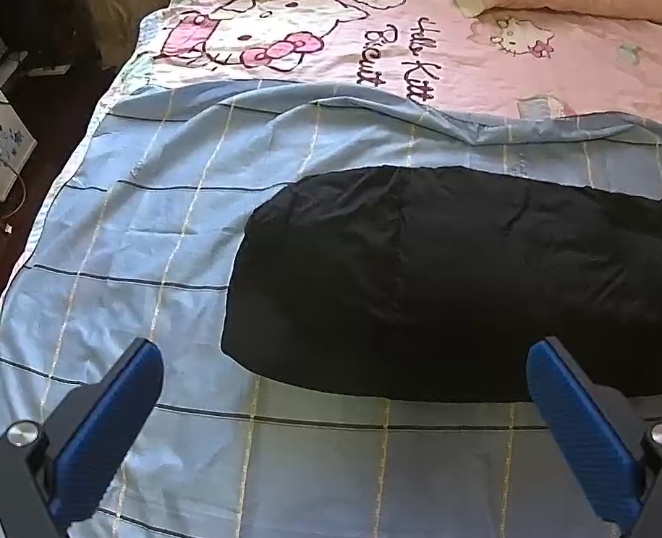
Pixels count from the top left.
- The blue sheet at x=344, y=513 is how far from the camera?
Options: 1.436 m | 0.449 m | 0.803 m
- 0.449 m
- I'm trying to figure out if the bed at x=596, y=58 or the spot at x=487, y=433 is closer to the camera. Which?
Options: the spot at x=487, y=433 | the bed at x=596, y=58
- the spot at x=487, y=433
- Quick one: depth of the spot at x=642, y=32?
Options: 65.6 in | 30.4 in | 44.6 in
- 30.4 in
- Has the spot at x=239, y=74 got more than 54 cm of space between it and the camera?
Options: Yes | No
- Yes
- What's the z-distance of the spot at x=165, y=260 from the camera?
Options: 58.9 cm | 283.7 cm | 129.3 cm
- 58.9 cm
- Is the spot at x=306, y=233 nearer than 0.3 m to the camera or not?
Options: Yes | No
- No
